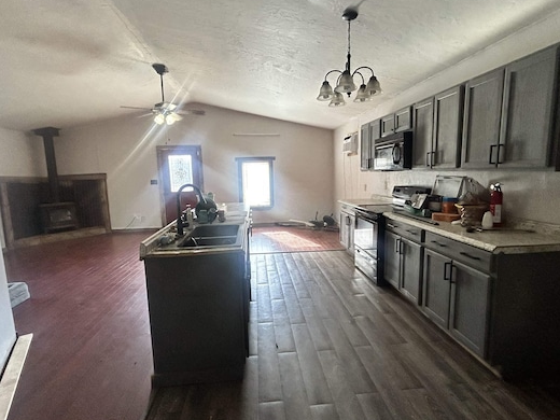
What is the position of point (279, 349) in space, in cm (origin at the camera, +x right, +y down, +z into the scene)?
(0, 108, 215)

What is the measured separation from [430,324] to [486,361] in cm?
60

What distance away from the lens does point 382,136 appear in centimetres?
374

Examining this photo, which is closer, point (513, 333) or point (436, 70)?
point (513, 333)

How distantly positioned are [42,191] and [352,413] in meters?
7.65

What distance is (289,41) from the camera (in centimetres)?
268

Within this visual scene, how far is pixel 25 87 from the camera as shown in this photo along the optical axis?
13.0ft

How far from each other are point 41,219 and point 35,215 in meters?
0.23

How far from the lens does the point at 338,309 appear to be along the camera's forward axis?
274 centimetres

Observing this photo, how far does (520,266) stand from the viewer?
67.9 inches

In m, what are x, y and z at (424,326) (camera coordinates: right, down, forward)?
(1.27, 1.02, 2.42)

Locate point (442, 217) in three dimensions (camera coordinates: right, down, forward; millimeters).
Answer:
(1480, 62, 2518)

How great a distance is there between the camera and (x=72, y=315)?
274 centimetres

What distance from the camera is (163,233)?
2.16 meters

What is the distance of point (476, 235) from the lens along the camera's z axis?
1.95m

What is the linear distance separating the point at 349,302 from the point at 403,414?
1.36 m

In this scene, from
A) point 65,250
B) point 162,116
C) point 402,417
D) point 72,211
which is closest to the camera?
point 402,417

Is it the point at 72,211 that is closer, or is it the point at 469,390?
the point at 469,390

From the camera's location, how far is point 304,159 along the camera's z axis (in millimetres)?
6903

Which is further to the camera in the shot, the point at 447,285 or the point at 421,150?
the point at 421,150

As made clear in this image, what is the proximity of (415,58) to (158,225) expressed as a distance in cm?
632

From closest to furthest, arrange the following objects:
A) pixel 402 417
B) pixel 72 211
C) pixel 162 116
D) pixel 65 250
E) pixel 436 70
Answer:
pixel 402 417 → pixel 436 70 → pixel 162 116 → pixel 65 250 → pixel 72 211

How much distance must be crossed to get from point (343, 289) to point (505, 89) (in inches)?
92.0
